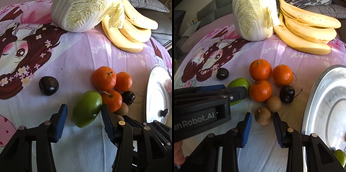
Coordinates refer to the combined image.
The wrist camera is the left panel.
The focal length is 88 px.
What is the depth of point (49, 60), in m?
0.143
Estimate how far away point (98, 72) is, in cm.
13.3
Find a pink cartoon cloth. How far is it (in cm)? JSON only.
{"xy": [78, 53], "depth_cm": 16.0}
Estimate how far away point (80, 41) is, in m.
0.170
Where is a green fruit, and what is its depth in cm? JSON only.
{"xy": [87, 111], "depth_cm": 11.0}
